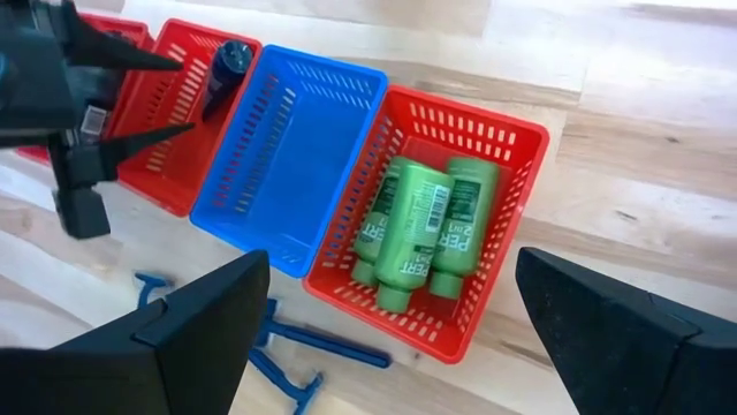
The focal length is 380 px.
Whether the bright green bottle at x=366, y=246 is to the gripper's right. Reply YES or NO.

NO

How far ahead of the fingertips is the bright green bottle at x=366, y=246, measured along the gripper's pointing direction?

about 5.9 inches

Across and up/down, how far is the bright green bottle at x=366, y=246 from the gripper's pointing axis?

0.5 inches to the left; 2.6 inches down

